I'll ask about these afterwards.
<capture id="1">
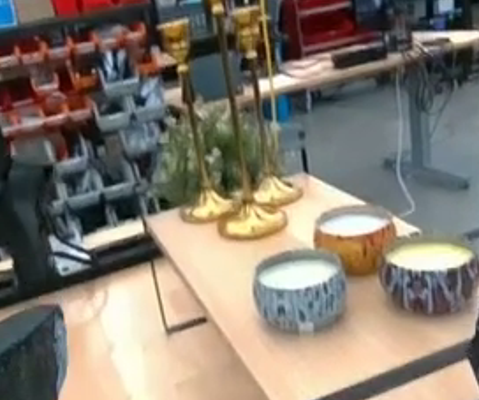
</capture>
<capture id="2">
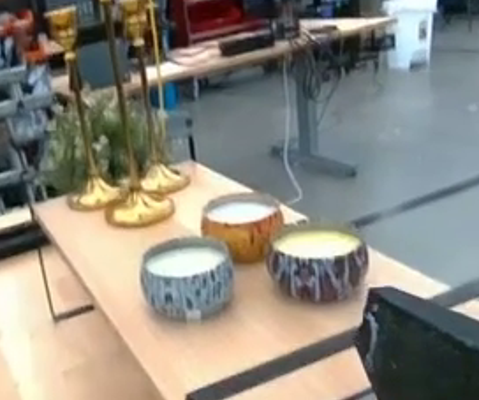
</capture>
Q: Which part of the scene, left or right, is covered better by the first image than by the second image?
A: left
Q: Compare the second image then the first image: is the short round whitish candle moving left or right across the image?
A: right
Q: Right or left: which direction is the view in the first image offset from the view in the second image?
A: left
